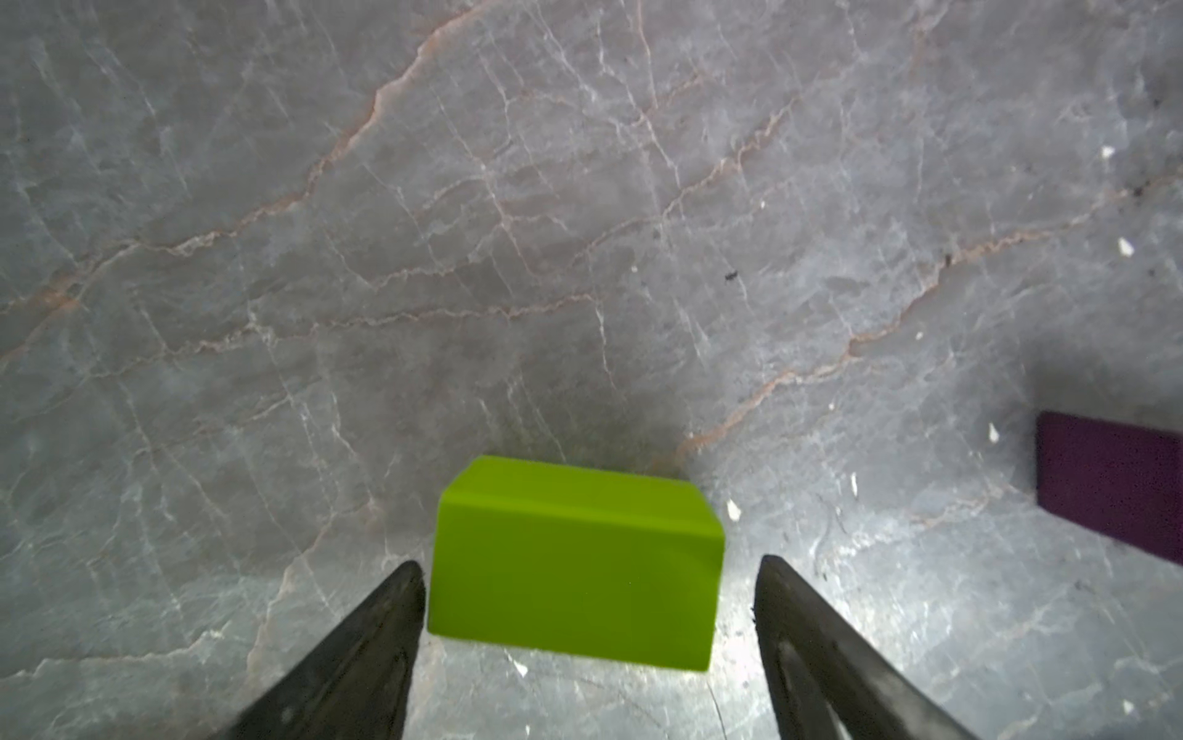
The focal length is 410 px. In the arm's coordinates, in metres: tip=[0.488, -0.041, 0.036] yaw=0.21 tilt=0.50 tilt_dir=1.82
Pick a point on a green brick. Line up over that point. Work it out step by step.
Green brick: pixel (577, 563)
Where the gripper would land: (590, 587)
Offset right in the image ≈ -0.003 m
Offset up in the image ≈ 0.012 m
Image right, in the arm's axes = (cos(yaw), sin(yaw)) = (cos(0.21), sin(0.21)) = (0.978, 0.208)
Image up, in the arm's axes = (-sin(yaw), cos(yaw)) = (-0.208, 0.978)
Move = offset right · image right + offset up · image up = -0.003 · (0.978, 0.208) + 0.012 · (-0.208, 0.978) = (-0.005, 0.011) m
Goal = tip + move = (0.488, -0.041) + (-0.005, 0.011) = (0.483, -0.030) m
Distance to move = √((-0.005)² + 0.011²) = 0.012 m
Lined up before the move (within 0.02 m)? 0.012 < 0.02, so yes
